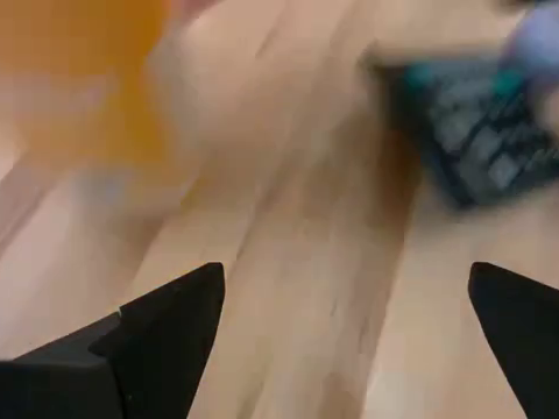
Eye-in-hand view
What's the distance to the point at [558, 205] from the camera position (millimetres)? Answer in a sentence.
The camera is 270 mm from the point at [558, 205].
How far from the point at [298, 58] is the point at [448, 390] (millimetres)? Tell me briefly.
261 mm
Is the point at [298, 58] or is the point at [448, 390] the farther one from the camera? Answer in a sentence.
The point at [298, 58], it's more distant.
